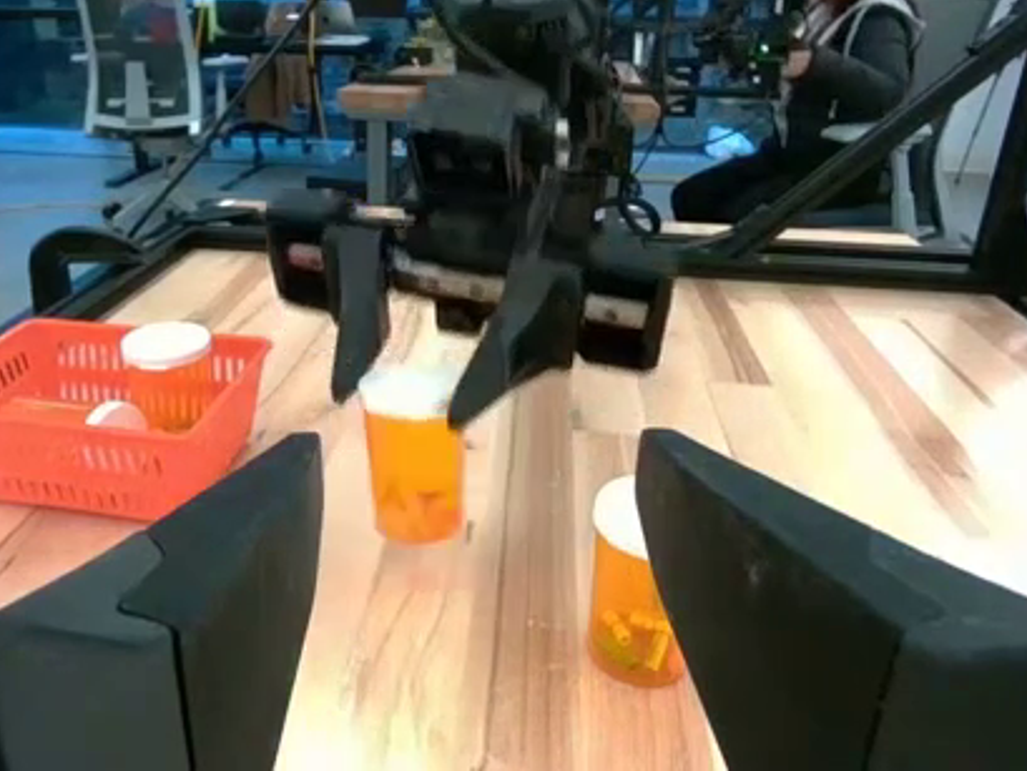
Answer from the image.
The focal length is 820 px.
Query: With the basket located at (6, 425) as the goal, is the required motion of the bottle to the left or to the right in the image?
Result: left
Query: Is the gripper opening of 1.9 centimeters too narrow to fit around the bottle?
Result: yep
